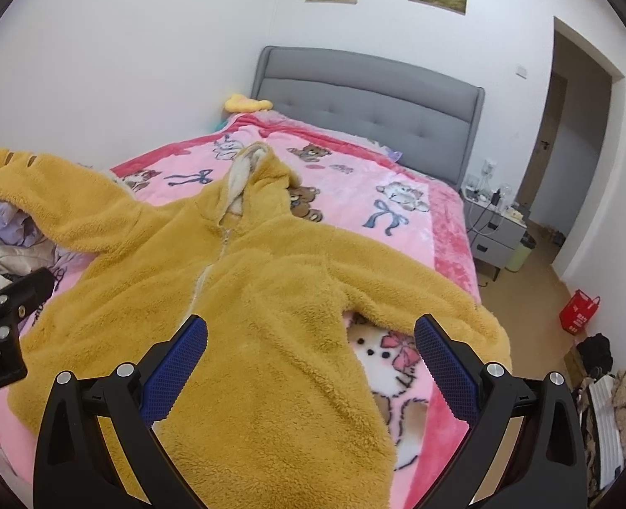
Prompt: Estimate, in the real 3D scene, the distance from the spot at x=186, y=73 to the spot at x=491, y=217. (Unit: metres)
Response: Roughly 1.905 m.

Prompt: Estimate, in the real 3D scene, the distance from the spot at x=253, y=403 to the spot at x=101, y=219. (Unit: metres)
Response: Roughly 0.379 m.

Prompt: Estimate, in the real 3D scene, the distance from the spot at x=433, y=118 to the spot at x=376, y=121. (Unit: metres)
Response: Roughly 0.359 m.

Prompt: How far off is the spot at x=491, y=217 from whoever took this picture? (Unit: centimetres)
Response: Roughly 123.3 cm.

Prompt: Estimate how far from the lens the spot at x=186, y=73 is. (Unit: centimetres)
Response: Roughly 103.1 cm.

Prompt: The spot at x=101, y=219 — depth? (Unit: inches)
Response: Roughly 12.9 in.

